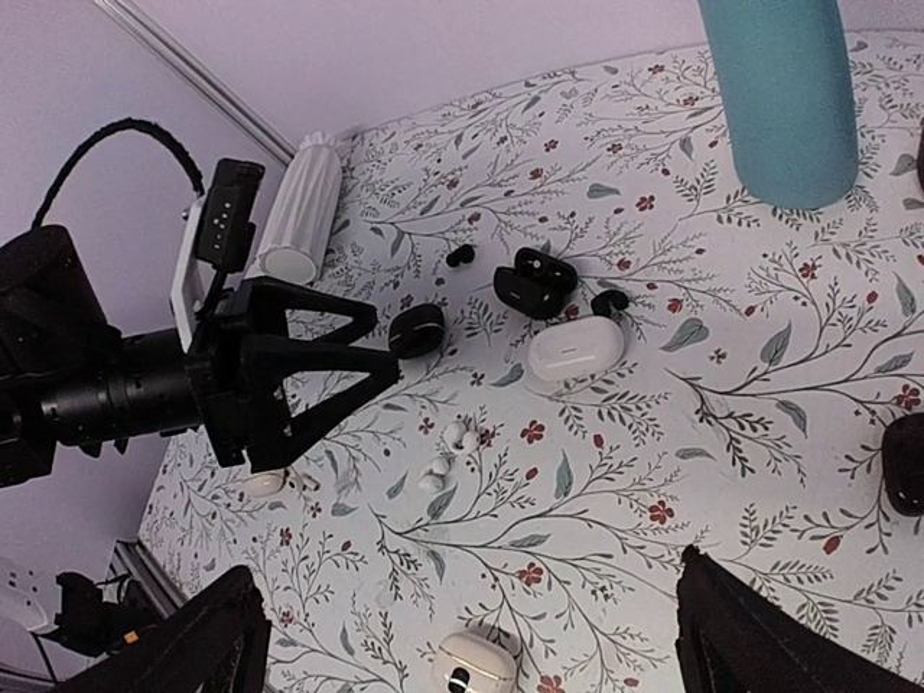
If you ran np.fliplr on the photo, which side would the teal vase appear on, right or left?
left

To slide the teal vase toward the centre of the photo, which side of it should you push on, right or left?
right

